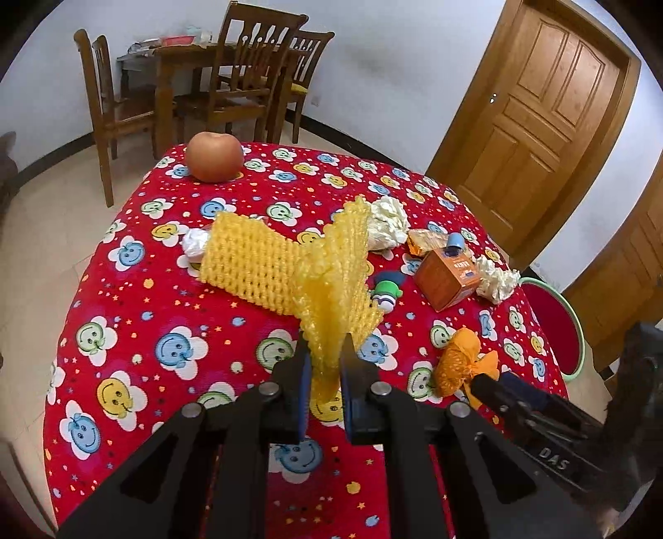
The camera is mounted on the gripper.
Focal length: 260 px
depth from camera for point <528, 173>
49.5 in
Point <400, 287> or point <199, 387>, which one's closer?
point <199, 387>
Point <182, 258> — depth?
7.7 in
I need to know if point <410, 110> is closer than 40 in to the camera. Return a boolean.
false
distance camera point <474, 223>
16.1 in
How far is point <526, 194> from me, looking through this camera?
52.6 in
Tell me the distance between point <182, 258> and point <400, 287>.
8.1 in
